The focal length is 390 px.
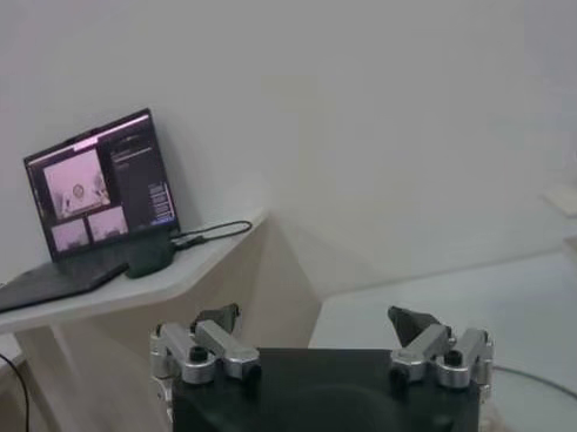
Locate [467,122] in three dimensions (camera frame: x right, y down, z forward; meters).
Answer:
(0.299, -0.156, 0.635)

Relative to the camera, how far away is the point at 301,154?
28.50 inches

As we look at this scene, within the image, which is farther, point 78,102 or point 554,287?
point 78,102

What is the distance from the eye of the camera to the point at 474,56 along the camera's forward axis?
23.95 inches

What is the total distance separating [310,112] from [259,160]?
135 millimetres

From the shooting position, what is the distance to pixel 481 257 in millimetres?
680

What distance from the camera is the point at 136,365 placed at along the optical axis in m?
0.985

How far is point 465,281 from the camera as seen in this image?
0.650 m

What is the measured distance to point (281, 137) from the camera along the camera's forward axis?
72.6 cm

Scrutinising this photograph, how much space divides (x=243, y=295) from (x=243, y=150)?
0.310 meters

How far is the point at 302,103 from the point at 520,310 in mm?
481

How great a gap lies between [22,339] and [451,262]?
89.1 centimetres

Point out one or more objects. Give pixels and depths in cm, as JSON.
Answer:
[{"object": "laptop", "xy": [99, 188], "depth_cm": 81.6}]

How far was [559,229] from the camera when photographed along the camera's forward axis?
25.04 inches

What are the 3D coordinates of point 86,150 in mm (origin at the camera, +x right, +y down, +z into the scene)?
(-421, -136, 814)

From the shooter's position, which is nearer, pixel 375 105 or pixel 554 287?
pixel 554 287

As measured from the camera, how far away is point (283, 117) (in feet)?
2.346

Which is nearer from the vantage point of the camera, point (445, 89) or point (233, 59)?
point (445, 89)
